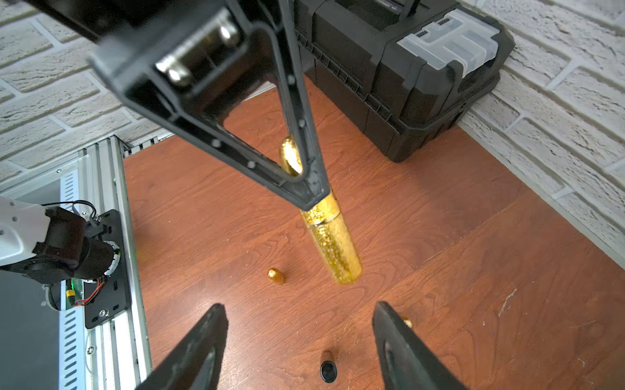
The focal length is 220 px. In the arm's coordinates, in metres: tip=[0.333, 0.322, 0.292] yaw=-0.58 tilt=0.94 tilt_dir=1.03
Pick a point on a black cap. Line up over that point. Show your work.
Black cap: at (328, 367)
Going straight down, the gripper lands at: (315, 314)
Gap right in the image: about 0.015 m
Gap up in the image: about -0.051 m
Image right, in the arm's axes = (cos(yaw), sin(yaw)) = (cos(-0.58), sin(-0.58)) = (0.836, -0.548)
Image up, in the arm's axes = (-sin(yaw), cos(yaw)) = (0.548, 0.836)
Move = gap right * image right + gap up * image up = 0.015 * (0.836, -0.548) + (-0.051) * (0.548, 0.836) = (-0.015, -0.051) m
New position = tip + move = (0.333, 0.322) + (-0.015, -0.051) = (0.318, 0.271) m
Distance to move = sqrt((-0.015)^2 + (-0.051)^2) = 0.053 m
Already lined up (within 0.02 m)? 0.053 >= 0.02, so no
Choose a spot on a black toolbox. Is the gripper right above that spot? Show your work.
Black toolbox: at (402, 99)
Going straight down, the gripper lands at: (315, 314)
Gap right in the image: about 0.141 m
Gap up in the image: about 0.274 m
Image right, in the arm's axes = (cos(yaw), sin(yaw)) = (cos(-0.58), sin(-0.58)) = (0.836, -0.548)
Image up, in the arm's axes = (-sin(yaw), cos(yaw)) = (0.548, 0.836)
Move = gap right * image right + gap up * image up = 0.141 * (0.836, -0.548) + 0.274 * (0.548, 0.836) = (0.268, 0.152) m
New position = tip + move = (0.333, 0.322) + (0.268, 0.152) = (0.601, 0.474) m
Distance to move = sqrt(0.268^2 + 0.152^2) = 0.308 m
Lined up (within 0.02 m)? 0.308 >= 0.02, so no
